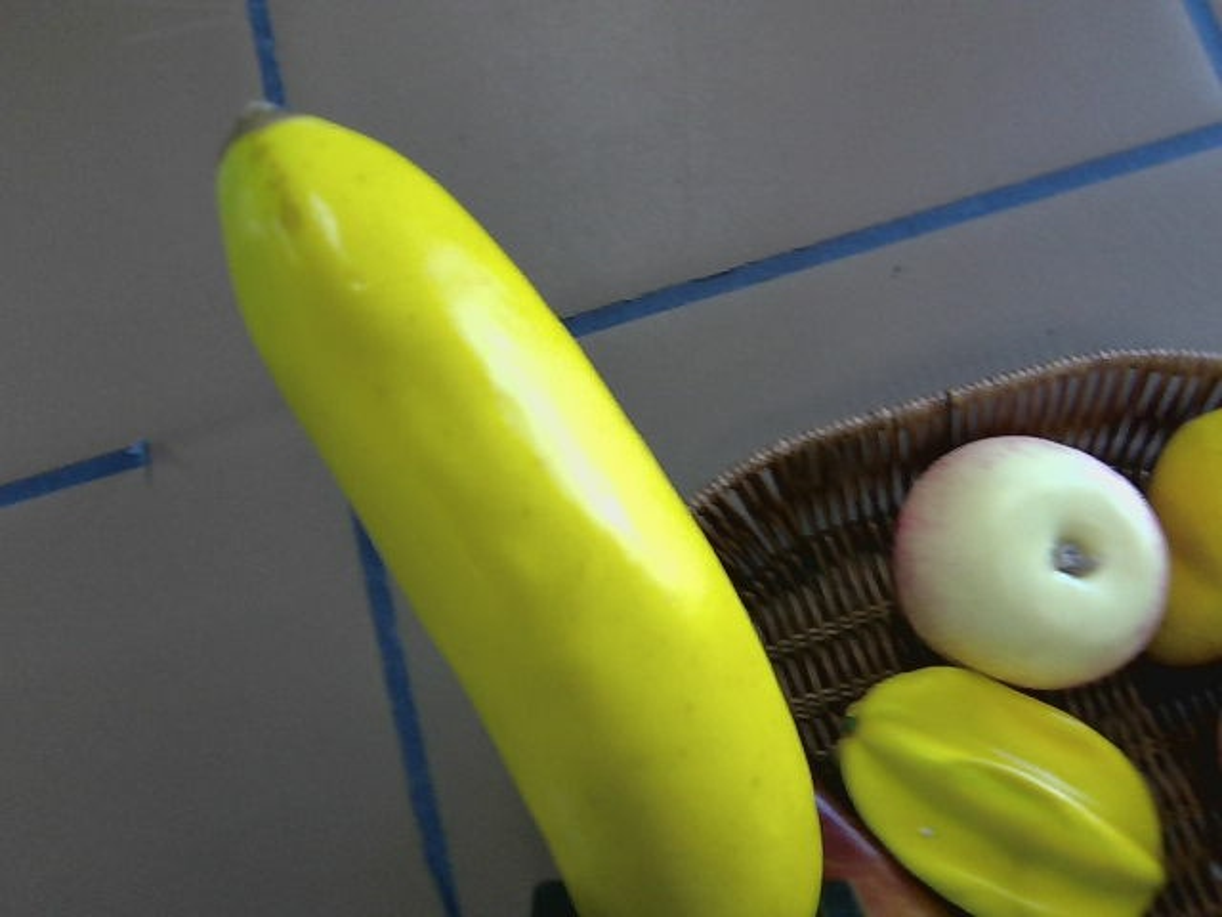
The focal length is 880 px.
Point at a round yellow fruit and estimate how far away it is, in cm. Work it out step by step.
Position in the image: (1186, 482)
Edges: (1184, 425), (1184, 663)
Span in the image = 663 - 425 = 238 px
Physical span: about 7.9 cm
Depth = focal length * physical span / span in the image = 880 * 7.9 / 238 = 29.2 cm
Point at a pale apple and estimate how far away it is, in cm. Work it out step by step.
Position in the image: (1028, 545)
Edges: (1031, 438), (1031, 686)
Span in the image = 686 - 438 = 248 px
Physical span: about 7.8 cm
Depth = focal length * physical span / span in the image = 880 * 7.8 / 248 = 27.7 cm
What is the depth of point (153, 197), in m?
0.41
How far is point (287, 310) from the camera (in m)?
0.10
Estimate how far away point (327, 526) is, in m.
0.37
